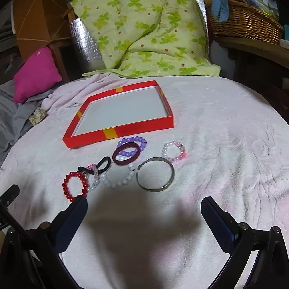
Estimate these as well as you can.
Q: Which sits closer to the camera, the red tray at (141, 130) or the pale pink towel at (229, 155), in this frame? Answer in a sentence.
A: The pale pink towel is in front.
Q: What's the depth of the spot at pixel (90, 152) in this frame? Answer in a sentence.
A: I'd say 11.2 inches.
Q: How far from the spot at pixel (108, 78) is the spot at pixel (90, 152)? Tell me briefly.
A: About 19.2 inches.
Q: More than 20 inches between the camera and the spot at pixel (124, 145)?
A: no
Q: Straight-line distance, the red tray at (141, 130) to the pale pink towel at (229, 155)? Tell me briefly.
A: 7.4 inches or so.
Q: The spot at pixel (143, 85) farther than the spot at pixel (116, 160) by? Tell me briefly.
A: Roughly 8.9 inches farther from the camera.
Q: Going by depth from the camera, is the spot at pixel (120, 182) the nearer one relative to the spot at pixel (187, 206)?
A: no
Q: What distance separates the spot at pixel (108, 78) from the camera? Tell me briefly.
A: About 24.3 inches from the camera.
